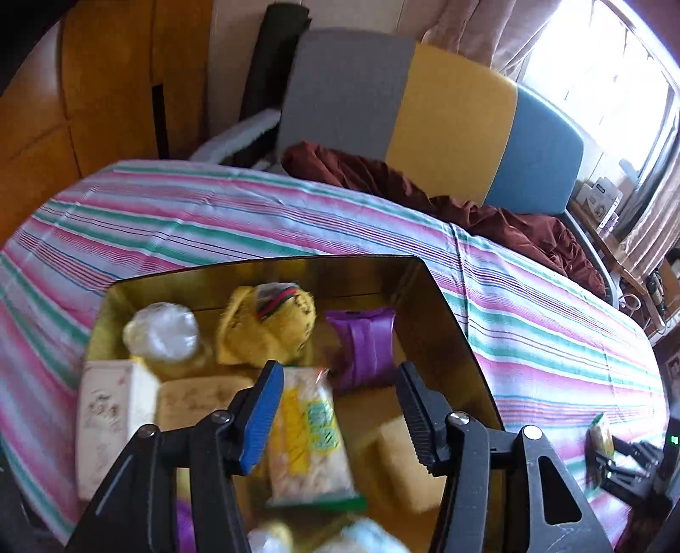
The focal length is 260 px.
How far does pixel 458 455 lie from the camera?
2.24 inches

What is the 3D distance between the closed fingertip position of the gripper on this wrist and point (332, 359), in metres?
0.078

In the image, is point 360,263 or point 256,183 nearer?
point 360,263

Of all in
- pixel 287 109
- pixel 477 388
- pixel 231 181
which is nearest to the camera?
pixel 477 388

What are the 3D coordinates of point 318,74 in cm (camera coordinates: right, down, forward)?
(-6.4, -72.3, 61.5)

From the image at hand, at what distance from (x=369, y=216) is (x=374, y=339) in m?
0.206

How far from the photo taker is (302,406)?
15.9 cm

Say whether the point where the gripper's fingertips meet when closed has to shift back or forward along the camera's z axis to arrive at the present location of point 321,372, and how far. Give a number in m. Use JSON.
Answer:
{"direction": "forward", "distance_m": 0.047}

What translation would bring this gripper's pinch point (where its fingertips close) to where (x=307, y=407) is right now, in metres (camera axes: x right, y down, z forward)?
(-0.020, 0.036, 0.028)

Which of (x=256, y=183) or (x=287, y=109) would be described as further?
(x=287, y=109)

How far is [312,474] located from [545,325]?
1.129 feet

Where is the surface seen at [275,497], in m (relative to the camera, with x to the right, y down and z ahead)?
(-0.038, 0.121, 0.121)

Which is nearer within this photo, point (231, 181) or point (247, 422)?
point (247, 422)

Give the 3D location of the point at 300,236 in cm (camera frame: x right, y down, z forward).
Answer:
(-4.4, -7.0, 29.3)

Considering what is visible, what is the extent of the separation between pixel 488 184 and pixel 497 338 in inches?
29.07

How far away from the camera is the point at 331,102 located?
2.204 ft

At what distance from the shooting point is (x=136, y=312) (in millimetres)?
185

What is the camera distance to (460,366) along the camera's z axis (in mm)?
175

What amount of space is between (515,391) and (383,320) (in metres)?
0.168

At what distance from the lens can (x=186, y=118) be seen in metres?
0.784

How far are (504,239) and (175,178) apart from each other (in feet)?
1.868

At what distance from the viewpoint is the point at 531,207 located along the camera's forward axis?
741 mm

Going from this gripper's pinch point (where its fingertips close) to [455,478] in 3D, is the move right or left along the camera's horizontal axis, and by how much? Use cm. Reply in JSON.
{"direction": "right", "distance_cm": 2.9}

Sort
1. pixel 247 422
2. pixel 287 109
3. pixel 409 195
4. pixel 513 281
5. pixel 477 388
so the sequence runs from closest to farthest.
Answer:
pixel 247 422, pixel 477 388, pixel 513 281, pixel 409 195, pixel 287 109

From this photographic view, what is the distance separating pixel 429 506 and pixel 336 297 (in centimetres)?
18.9

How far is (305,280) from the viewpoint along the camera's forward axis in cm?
21.8

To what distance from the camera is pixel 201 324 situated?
20.5cm
